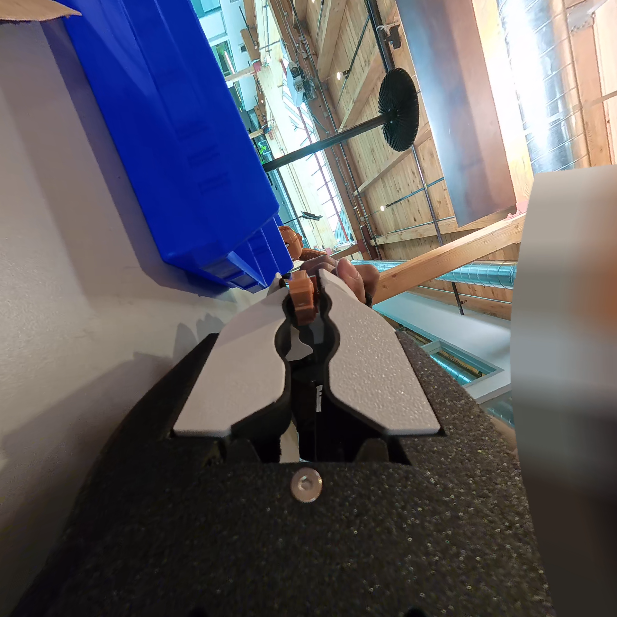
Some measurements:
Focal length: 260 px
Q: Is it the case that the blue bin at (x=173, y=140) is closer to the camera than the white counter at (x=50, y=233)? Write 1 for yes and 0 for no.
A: 0
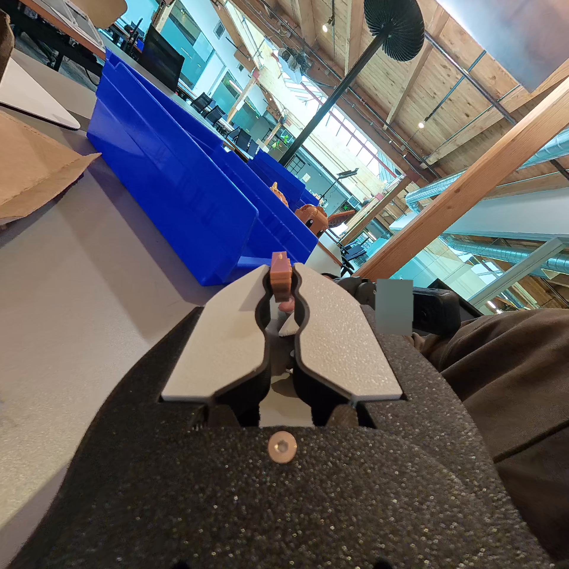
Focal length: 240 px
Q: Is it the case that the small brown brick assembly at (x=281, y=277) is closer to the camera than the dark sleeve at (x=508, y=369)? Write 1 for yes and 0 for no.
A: 1
